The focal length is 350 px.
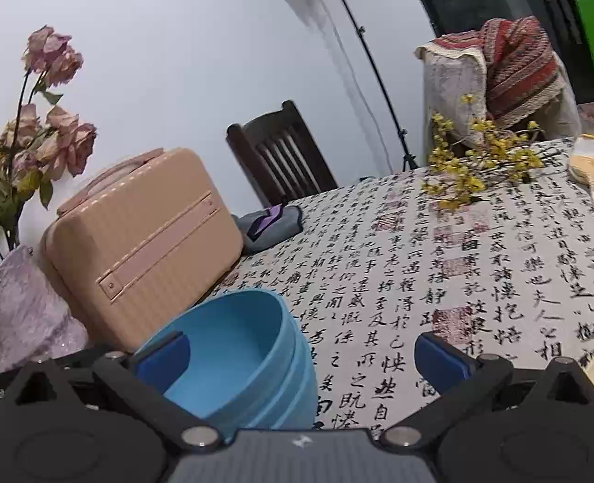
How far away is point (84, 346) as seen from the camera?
343mm

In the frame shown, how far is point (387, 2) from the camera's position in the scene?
144.1 centimetres

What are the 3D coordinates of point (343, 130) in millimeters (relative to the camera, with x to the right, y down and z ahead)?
(230, -553, 1662)

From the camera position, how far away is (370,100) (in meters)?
1.66

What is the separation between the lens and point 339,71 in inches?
69.46

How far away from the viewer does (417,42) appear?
1.52 meters

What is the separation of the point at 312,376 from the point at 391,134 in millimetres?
1712

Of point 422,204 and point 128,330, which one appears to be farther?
point 422,204

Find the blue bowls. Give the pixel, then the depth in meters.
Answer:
(228,350), 0.293 meters

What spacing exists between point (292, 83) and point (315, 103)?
18.0cm

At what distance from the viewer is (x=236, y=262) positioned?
2.108ft

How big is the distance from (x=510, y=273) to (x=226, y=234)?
456mm

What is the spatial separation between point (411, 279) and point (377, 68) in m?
1.53

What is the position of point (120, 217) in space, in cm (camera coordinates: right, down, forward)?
(-24.8, -3.6, 44.2)

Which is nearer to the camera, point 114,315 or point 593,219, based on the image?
point 593,219

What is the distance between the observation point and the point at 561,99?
2.718 feet

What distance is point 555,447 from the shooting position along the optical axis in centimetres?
4.1
